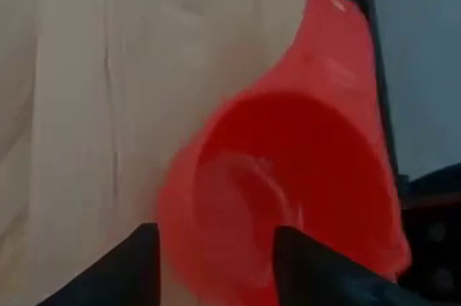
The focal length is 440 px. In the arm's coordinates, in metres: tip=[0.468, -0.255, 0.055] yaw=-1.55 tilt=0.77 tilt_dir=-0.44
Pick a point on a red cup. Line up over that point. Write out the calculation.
Red cup: pixel (282, 164)
Spot straight below the gripper: (167, 268)
Offset right in the image: about 0.042 m
Offset up in the image: about 0.039 m
Image right, in the arm's axes = (cos(yaw), sin(yaw)) = (cos(-1.55), sin(-1.55)) = (0.021, -1.000)
Image up, in the arm's axes = (-sin(yaw), cos(yaw)) = (1.000, 0.021)
Move = offset right * image right + offset up * image up = 0.042 * (0.021, -1.000) + 0.039 * (1.000, 0.021) = (0.040, -0.041) m
Target = tip + move = (0.468, -0.255) + (0.040, -0.041) = (0.508, -0.296) m
Distance to move = sqrt(0.040^2 + (-0.041)^2) = 0.057 m
Lined up before moving (within 0.02 m)? 0.057 >= 0.02, so no
